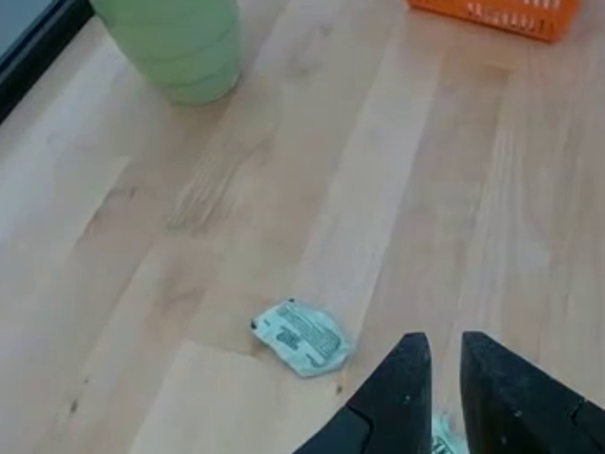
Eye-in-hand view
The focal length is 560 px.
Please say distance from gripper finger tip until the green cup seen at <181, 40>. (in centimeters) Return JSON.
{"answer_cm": 31}
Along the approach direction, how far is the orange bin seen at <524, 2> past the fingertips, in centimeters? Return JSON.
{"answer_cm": 33}
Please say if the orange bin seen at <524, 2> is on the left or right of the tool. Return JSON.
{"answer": "right"}
